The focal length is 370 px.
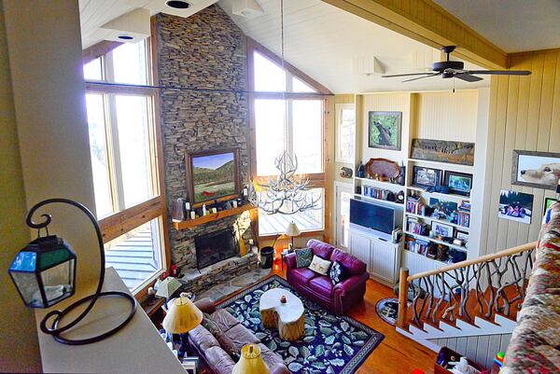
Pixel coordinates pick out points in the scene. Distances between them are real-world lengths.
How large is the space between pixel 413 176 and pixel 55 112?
7638 mm

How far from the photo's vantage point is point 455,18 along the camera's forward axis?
10.3 feet

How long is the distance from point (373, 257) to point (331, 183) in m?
2.15

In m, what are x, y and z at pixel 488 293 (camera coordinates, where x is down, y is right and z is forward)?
(1.73, 3.38, 5.93)

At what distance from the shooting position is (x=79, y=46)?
3.68ft

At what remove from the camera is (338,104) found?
29.4 feet

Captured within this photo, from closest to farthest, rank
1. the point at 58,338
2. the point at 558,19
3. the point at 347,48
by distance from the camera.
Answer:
the point at 58,338 < the point at 558,19 < the point at 347,48

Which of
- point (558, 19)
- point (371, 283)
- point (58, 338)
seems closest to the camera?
point (58, 338)

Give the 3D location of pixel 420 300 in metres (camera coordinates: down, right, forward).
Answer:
(2.25, 2.78, 7.23)

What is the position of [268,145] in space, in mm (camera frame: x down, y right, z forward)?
(-1010, -280, 8797)

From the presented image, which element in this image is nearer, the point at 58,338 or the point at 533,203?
the point at 58,338

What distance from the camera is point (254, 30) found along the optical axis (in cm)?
762

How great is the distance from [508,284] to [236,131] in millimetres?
5755

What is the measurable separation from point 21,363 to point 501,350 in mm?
5688

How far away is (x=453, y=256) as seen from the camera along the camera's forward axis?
23.7 feet

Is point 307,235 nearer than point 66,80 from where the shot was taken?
No

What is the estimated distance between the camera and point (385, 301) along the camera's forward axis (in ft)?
24.4

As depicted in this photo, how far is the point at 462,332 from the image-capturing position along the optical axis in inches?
207

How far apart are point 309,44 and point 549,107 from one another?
13.4 feet

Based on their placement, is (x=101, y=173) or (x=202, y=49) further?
(x=202, y=49)

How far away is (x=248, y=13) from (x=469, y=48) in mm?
3791

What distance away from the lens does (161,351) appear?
1.01 metres

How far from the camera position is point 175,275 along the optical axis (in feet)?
24.0
